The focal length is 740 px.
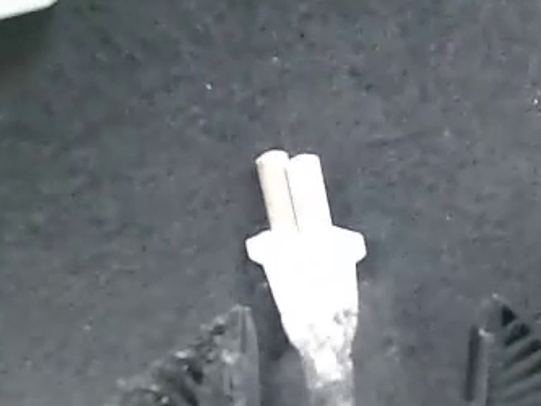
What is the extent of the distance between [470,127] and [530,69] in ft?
0.054

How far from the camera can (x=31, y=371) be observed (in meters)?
0.139

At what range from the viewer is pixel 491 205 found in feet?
0.483

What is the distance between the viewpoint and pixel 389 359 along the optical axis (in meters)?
0.150

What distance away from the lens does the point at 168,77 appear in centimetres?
13.4

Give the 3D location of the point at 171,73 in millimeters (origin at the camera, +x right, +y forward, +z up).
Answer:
(-17, 134, 23)

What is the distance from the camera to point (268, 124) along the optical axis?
0.138 m

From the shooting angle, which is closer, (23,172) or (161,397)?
(161,397)

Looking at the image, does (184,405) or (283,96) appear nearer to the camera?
(184,405)

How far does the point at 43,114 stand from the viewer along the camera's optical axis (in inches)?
5.19

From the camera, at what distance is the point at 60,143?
0.437ft

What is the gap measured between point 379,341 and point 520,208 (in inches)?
1.57

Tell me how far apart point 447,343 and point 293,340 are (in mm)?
34

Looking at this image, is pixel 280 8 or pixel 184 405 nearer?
pixel 184 405

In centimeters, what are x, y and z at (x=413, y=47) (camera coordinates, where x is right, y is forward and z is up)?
(2.7, 13.9, 2.9)

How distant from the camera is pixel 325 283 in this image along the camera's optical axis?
0.134 meters

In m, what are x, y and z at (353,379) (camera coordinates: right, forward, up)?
(0.017, 0.150, -0.036)

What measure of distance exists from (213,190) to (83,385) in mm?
45

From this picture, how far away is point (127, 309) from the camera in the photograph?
14.0 cm

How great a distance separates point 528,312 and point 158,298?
77 mm

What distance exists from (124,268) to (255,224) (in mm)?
26
